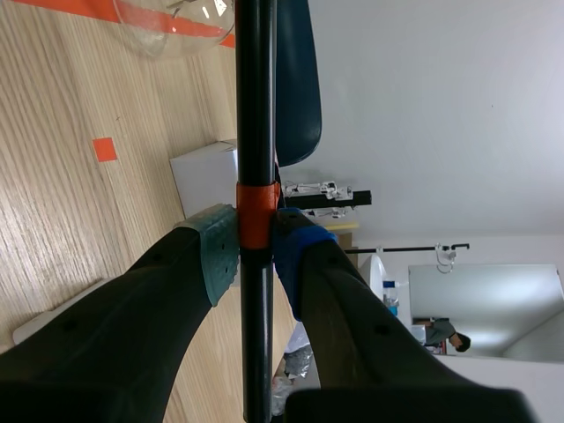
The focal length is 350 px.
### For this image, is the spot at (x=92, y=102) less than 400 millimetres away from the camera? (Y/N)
Y.

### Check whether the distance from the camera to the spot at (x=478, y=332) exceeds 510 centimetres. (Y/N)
N.

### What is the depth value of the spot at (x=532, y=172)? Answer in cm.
182.2 centimetres.

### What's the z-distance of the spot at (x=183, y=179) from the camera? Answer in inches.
14.3 inches.

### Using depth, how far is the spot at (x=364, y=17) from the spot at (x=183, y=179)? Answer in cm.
116.9 centimetres.

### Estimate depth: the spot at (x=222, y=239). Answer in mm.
104 millimetres.

